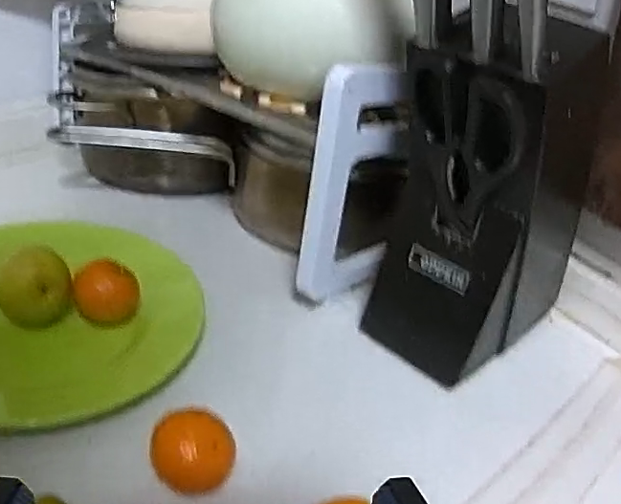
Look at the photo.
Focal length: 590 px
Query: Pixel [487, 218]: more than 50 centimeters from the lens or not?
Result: No.
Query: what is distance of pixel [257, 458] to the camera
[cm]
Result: ~28.8 centimeters.
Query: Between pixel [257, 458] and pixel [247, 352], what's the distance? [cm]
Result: ~8.8 centimeters.
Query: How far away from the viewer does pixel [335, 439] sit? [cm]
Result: ~30.9 centimeters.
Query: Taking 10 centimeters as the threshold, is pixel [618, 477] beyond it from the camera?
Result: Yes.
